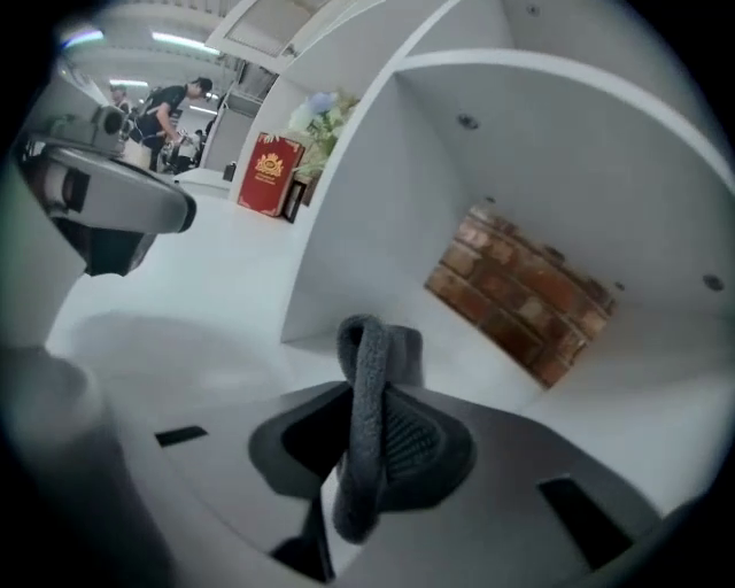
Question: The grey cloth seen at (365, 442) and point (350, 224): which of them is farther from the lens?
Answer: point (350, 224)

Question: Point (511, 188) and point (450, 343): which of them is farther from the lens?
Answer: point (450, 343)

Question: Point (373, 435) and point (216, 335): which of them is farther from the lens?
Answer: point (216, 335)

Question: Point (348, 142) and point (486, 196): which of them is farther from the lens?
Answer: point (486, 196)

